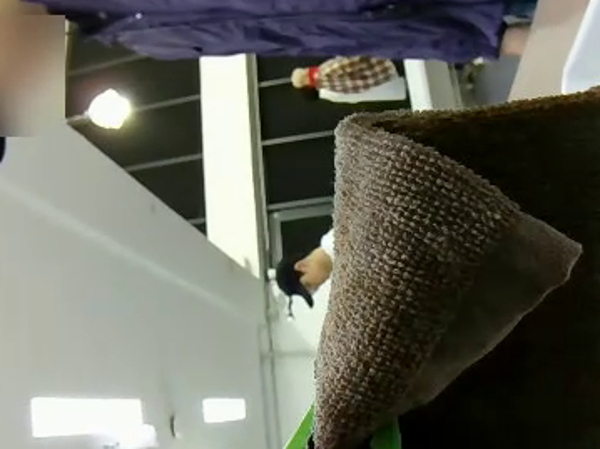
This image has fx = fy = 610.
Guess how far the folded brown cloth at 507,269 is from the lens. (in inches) 4.4 in.
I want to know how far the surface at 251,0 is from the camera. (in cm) 69.6 cm.
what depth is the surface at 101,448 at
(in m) 2.833 m.
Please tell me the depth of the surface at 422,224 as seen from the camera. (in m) 0.110 m.
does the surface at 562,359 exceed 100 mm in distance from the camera Yes.
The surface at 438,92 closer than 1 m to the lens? No.
